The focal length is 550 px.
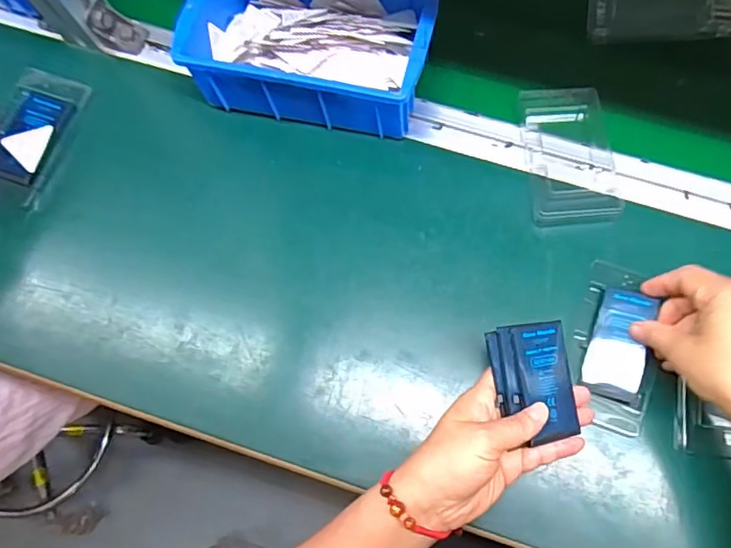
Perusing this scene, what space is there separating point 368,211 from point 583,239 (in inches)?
7.26

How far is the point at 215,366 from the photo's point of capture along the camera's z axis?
0.461 meters

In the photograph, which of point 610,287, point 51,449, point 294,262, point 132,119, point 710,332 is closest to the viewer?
point 710,332

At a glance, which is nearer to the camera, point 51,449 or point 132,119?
point 132,119

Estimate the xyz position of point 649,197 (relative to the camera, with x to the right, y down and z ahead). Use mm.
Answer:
(249, -67, 460)

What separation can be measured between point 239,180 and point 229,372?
0.174 metres

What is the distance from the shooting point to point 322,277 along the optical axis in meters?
0.477

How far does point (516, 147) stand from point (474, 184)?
0.189ft

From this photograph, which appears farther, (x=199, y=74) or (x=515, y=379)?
(x=199, y=74)

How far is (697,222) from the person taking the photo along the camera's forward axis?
0.451 m

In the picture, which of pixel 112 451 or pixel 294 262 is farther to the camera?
pixel 112 451

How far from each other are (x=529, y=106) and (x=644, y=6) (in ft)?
0.488

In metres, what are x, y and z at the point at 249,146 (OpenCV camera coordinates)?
(-0.100, -0.112, 0.526)

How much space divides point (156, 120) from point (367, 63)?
209 mm

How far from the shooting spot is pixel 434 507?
340 millimetres

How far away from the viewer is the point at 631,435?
39.1 centimetres

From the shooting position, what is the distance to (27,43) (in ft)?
1.983

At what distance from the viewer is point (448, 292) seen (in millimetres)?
452

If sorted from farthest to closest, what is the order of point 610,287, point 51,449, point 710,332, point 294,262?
point 51,449 > point 294,262 > point 610,287 > point 710,332

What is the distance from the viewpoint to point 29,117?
0.556 meters

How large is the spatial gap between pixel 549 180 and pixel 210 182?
0.299m

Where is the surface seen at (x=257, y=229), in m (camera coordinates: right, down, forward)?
(-0.090, -0.036, 0.499)

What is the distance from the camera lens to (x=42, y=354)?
1.604 ft
